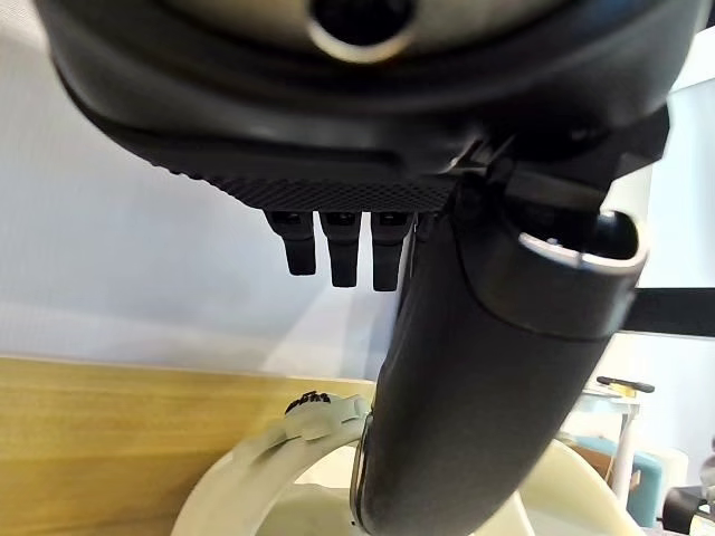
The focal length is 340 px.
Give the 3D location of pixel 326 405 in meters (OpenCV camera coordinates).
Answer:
(-0.020, 0.055, 0.149)

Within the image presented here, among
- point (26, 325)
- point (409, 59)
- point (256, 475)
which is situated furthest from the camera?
point (26, 325)

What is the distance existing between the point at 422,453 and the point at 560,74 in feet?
0.257

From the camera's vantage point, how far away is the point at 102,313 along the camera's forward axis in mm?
209

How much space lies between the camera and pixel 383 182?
0.068 m

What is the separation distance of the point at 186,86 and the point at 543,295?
0.215 ft

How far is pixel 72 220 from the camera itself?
0.657 feet

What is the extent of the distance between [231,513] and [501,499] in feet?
0.345

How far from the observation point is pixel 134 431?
181 millimetres

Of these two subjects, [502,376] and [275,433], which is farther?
[275,433]

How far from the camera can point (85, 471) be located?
16.6 cm

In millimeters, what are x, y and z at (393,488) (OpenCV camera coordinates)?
(5, 55, 90)

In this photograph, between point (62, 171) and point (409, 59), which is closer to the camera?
point (409, 59)

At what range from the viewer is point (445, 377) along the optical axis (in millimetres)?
71

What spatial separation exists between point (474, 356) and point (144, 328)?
0.759ft

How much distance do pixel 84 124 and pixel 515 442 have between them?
27.4cm

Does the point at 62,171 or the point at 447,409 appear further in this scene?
the point at 62,171

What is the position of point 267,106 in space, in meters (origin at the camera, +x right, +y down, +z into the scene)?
(-0.016, -0.026, 0.050)

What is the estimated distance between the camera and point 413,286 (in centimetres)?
7.4

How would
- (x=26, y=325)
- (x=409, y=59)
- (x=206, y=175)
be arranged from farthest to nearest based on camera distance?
(x=26, y=325) > (x=206, y=175) > (x=409, y=59)

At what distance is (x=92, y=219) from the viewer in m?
0.206

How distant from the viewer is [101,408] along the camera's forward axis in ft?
0.570

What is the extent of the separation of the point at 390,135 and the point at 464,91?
12 millimetres
